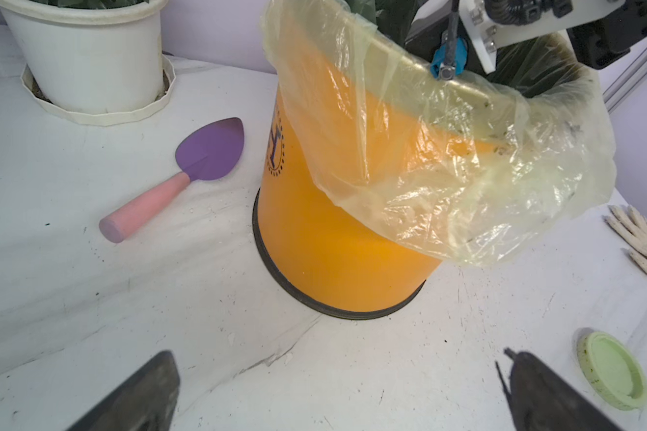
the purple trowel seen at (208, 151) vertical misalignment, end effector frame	Down by 67 mm
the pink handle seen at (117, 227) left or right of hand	Left
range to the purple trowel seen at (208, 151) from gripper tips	379 mm
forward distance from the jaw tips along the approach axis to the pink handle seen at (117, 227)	188 mm
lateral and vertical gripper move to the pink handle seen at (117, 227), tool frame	Left by 211 mm; down by 81 mm
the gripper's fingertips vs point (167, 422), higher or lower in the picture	Higher
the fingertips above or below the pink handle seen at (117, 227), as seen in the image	Below
